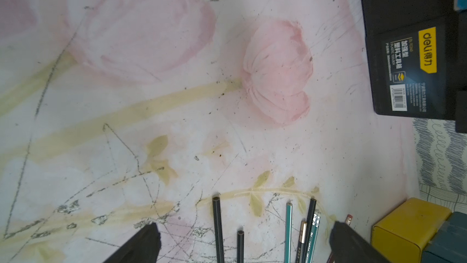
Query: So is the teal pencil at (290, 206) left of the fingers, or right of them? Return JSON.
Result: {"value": "right"}
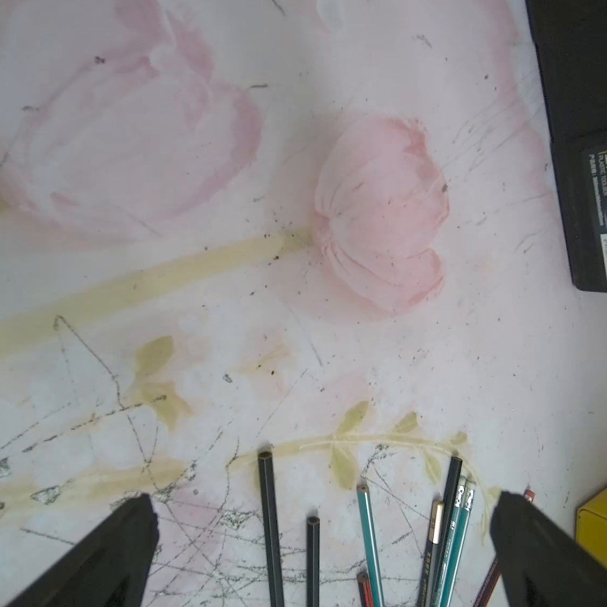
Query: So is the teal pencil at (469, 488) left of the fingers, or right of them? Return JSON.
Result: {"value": "right"}
